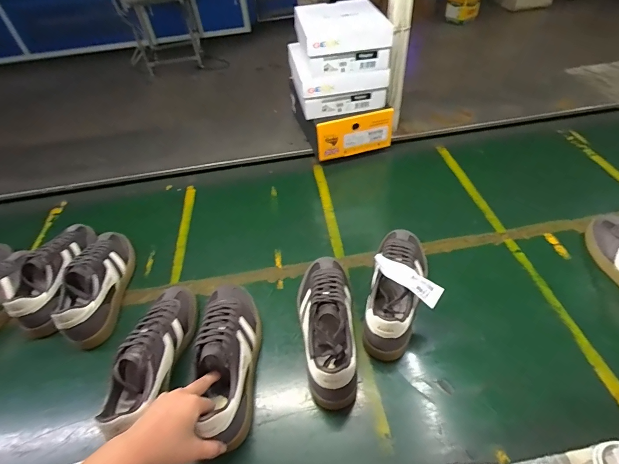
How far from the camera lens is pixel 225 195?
2.984ft

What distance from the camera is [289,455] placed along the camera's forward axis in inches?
19.29

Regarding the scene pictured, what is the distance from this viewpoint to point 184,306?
24.64 inches

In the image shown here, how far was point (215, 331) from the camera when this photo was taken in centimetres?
53.5

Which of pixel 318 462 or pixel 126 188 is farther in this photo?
pixel 126 188

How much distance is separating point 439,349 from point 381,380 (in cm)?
11.8

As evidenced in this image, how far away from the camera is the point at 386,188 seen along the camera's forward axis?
3.520 feet

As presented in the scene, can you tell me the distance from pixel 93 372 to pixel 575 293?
3.004 feet

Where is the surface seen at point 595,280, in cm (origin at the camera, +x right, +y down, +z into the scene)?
(54.7, 9.2, 67.0)

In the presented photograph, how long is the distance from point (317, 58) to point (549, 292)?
661mm

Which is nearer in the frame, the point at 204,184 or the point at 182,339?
the point at 182,339

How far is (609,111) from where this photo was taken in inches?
39.53

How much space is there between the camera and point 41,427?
0.566m

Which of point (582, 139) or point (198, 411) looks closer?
point (198, 411)

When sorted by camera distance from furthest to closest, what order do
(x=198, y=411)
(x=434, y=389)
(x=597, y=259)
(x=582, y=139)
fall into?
(x=582, y=139), (x=597, y=259), (x=434, y=389), (x=198, y=411)

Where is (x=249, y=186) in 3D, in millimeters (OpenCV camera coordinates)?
(-160, -121, 936)

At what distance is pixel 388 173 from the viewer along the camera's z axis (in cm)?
104.2

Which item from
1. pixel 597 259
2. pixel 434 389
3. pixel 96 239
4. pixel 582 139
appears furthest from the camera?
pixel 582 139

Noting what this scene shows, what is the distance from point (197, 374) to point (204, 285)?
237 mm

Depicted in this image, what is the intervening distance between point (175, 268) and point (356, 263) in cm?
38.0

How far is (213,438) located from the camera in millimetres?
450

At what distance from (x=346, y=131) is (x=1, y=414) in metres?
0.879

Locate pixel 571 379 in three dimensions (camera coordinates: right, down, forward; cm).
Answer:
(38.3, 21.6, 51.3)
